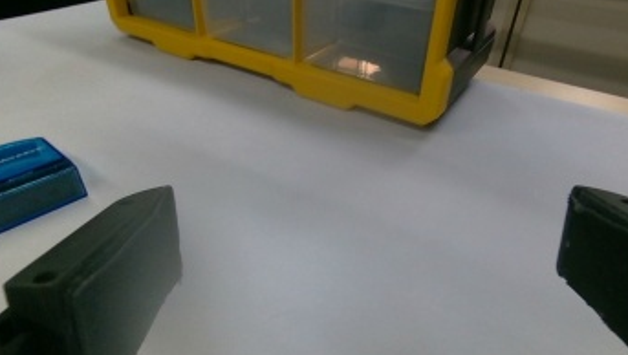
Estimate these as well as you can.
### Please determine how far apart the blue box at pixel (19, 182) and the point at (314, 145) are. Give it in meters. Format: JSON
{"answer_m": 0.17}

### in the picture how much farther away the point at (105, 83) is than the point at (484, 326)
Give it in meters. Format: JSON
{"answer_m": 0.20}

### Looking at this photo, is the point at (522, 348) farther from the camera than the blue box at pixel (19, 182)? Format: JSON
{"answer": false}

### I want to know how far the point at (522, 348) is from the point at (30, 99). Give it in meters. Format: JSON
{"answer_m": 0.39}

